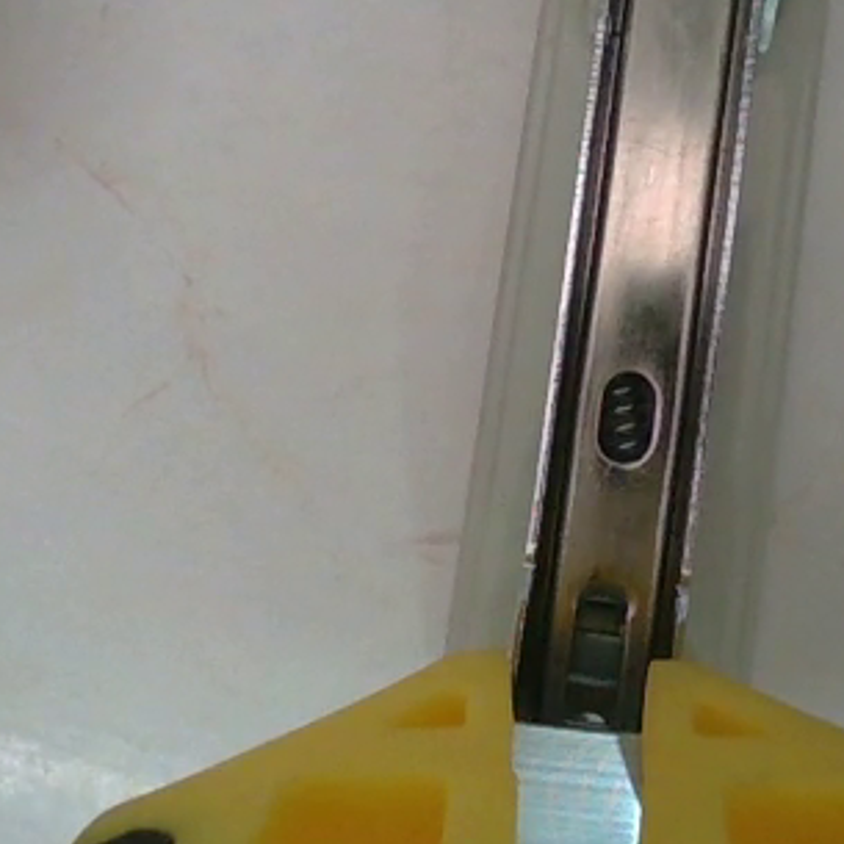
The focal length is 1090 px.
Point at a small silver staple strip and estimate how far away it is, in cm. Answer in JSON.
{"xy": [590, 801], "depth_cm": 9.7}
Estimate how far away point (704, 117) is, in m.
0.10
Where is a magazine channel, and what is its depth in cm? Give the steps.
Location: (659, 219)
Opposite edges: (578, 184), (735, 203)
Apparent size = √((735 − 578)² + (203 − 184)²) = 158 px
Physical size ≈ 1.5 cm
Distance from the camera = focal length × physical size ÷ apparent size = 1090 × 1.5 ÷ 158 = 10.3 cm
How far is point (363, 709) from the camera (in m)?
0.08
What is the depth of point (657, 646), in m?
0.10
